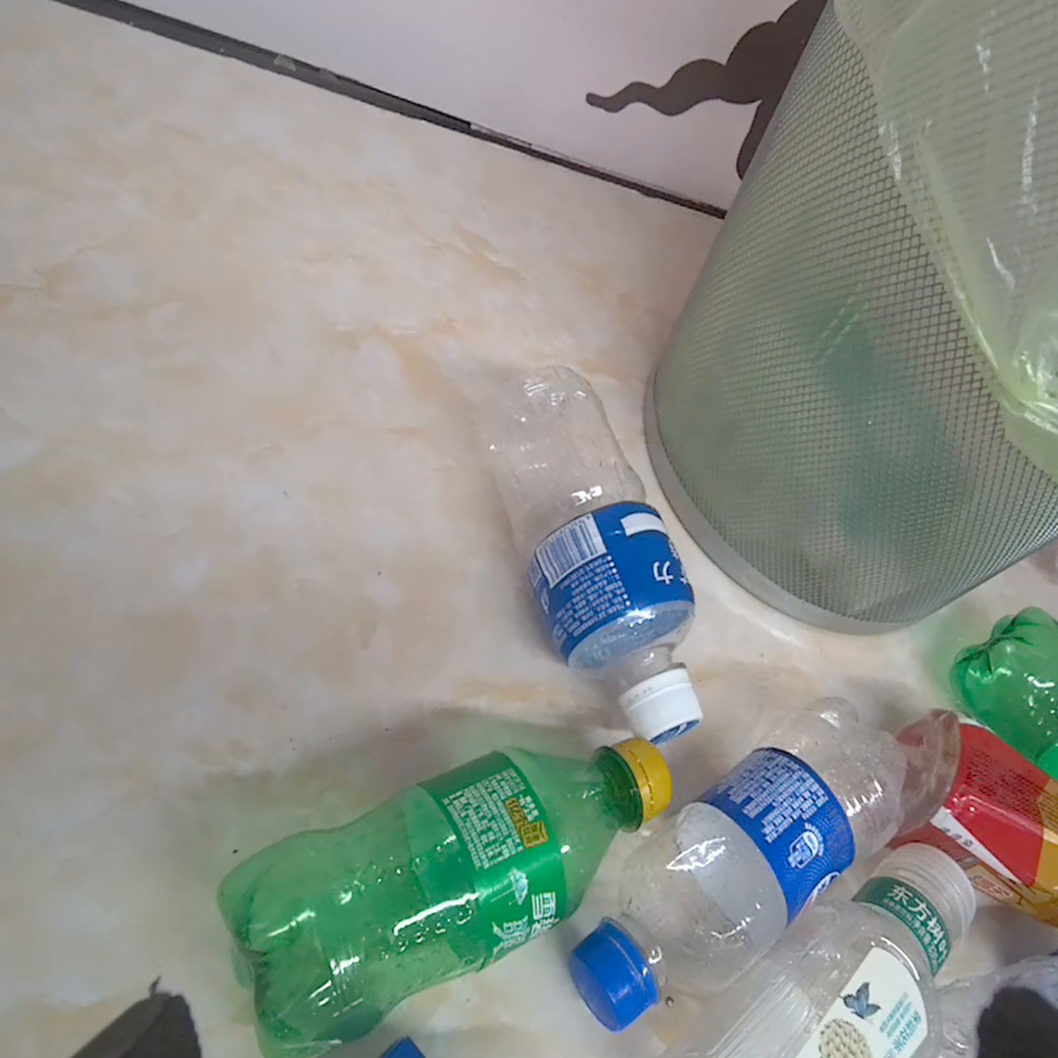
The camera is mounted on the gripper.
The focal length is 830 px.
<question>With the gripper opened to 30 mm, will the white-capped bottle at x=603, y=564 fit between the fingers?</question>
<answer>no</answer>
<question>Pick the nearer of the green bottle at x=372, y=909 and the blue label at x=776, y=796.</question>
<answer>green bottle</answer>
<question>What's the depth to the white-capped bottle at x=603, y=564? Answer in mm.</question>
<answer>337</answer>
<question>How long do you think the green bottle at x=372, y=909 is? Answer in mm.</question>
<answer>157</answer>
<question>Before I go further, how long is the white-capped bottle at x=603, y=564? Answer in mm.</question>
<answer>167</answer>
